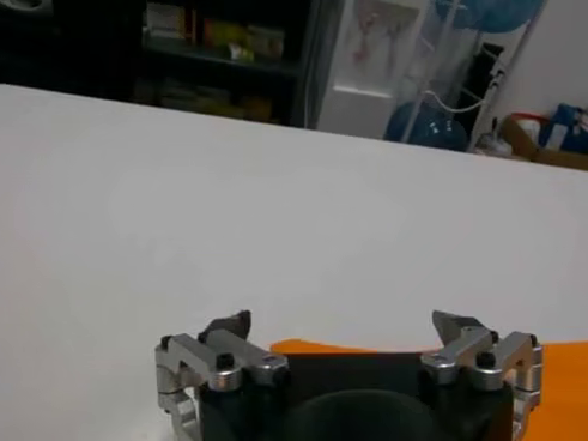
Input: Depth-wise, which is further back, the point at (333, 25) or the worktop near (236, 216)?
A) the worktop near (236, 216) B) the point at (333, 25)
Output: B) the point at (333, 25)
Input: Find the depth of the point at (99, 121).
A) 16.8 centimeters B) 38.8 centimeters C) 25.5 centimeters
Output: B) 38.8 centimeters
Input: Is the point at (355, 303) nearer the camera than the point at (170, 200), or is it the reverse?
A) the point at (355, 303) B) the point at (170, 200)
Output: A) the point at (355, 303)
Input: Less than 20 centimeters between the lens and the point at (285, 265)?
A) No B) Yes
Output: A) No
